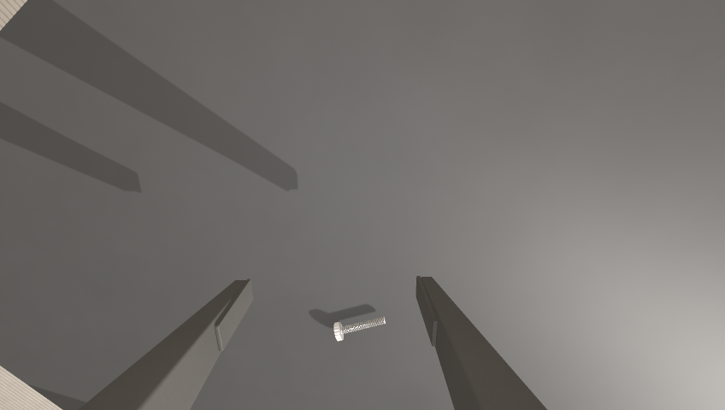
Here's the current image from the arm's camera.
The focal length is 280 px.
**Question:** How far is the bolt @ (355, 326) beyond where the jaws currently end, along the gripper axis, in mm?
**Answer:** 45 mm.

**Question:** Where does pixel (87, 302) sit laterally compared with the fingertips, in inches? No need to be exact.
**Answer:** 8 in to the left.

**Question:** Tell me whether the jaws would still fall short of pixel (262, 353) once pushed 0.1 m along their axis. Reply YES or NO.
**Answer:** NO.

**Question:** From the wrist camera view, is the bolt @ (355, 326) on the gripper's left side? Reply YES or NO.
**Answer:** NO.

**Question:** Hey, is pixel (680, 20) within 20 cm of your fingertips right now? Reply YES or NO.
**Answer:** NO.

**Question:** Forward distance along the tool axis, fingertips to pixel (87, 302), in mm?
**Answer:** 54 mm.

